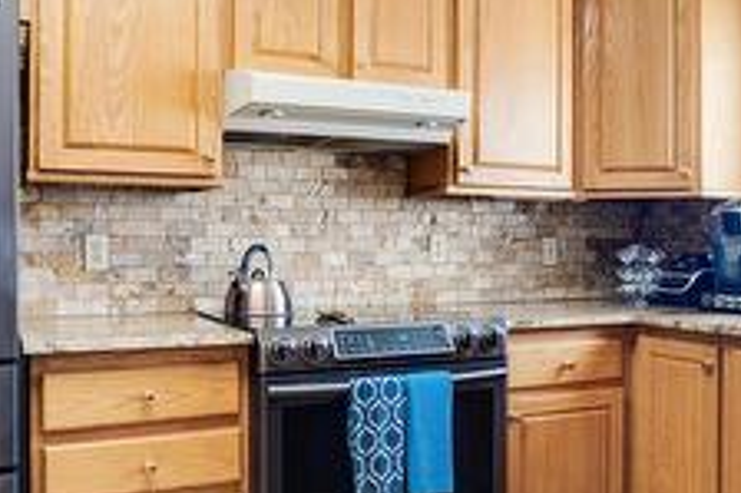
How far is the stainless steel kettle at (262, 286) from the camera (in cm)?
240.0
